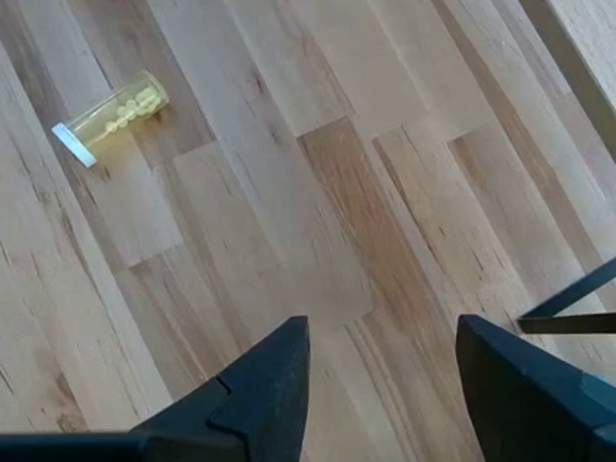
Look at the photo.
Question: In end-effector terms, how much left/right and up/down until the tool tip points at the yellowish bottle? (in centimeters) Format: JSON Positive means right and up.
Answer: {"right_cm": -13.5, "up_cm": 4.4}

Question: What's the remaining forward stroke to the white cap at (73,144)? (in centimeters) Format: JSON
Answer: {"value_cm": 16.2}

Question: how far left right up down to get on the white cap at (73,144)
(in centimeters) Format: JSON Count right and up as positive.
Answer: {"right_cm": -15.9, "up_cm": 2.2}

Question: Robot self-check: advance 10cm in gripper direction; still short of the yellowish bottle? Format: JSON
Answer: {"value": true}

